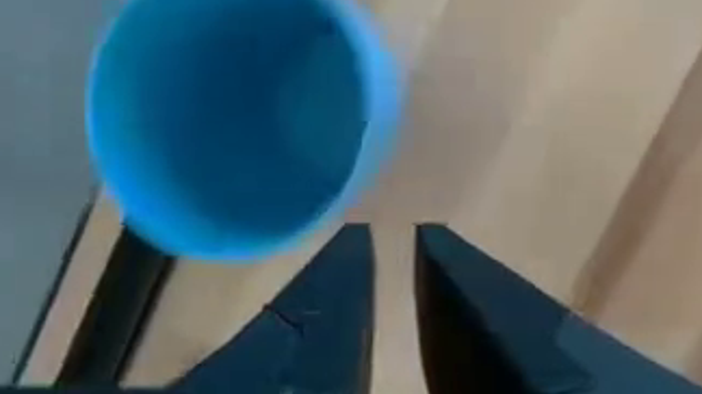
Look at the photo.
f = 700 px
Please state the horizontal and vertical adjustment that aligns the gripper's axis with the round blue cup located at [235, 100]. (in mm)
left by 48 millimeters; down by 21 millimeters
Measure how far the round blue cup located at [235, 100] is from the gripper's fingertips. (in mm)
164 millimeters
